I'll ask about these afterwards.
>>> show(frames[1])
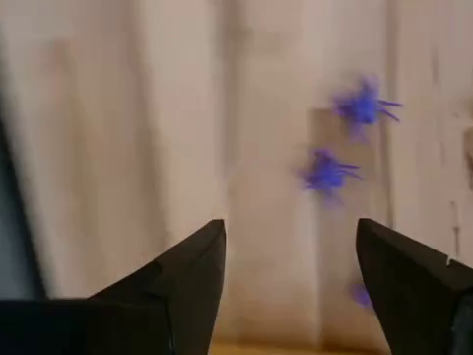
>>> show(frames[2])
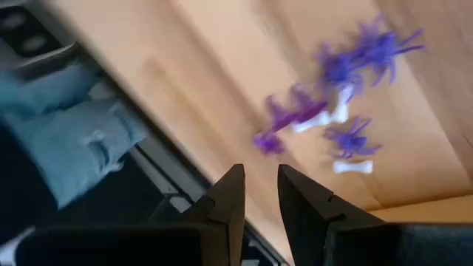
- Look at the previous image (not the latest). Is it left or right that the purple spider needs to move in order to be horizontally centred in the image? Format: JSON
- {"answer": "left"}
